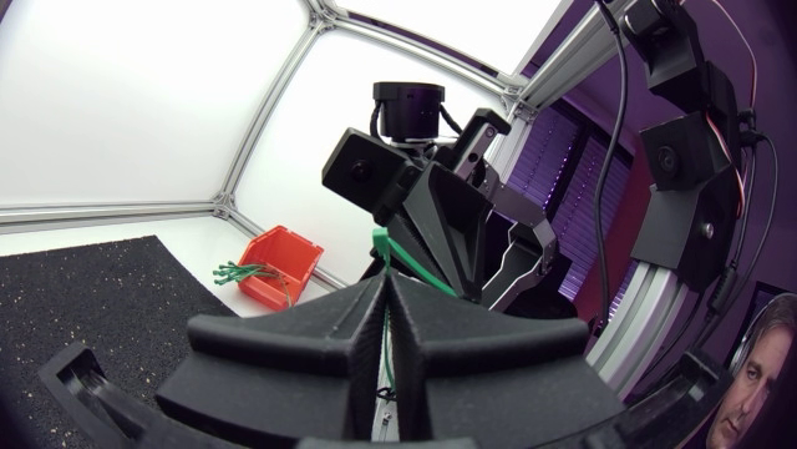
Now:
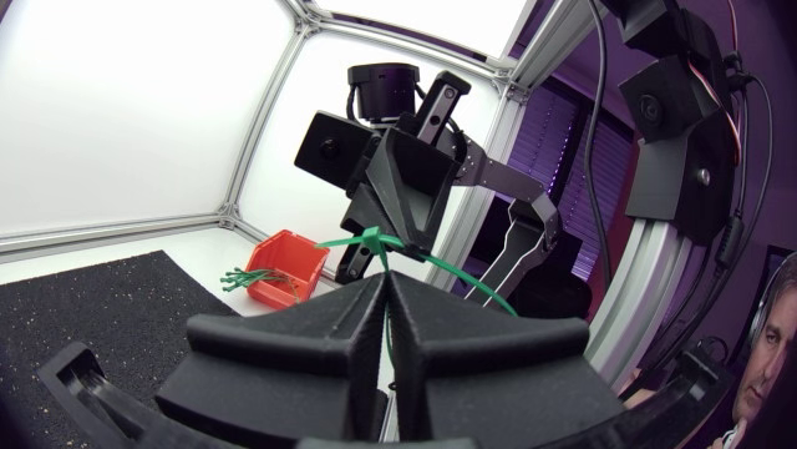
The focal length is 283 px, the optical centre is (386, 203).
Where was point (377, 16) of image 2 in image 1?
[394, 20]
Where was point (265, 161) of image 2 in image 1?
[266, 155]
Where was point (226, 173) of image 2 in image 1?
[225, 162]
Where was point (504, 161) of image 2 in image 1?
[506, 178]
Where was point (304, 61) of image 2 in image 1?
[315, 57]
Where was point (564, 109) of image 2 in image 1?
[566, 128]
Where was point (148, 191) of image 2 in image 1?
[146, 173]
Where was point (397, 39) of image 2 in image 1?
[410, 45]
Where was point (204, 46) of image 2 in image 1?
[217, 32]
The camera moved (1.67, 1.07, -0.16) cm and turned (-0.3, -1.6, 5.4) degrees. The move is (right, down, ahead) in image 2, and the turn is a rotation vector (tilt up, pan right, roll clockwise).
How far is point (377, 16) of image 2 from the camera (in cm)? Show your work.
Same point in image 1: (394, 20)
Lens distortion: too large to triangulate
Depth by eye ≈ 70.3 cm
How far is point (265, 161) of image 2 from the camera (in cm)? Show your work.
Same point in image 1: (266, 155)
Lens distortion: too large to triangulate
Depth by eye ≈ 87.4 cm
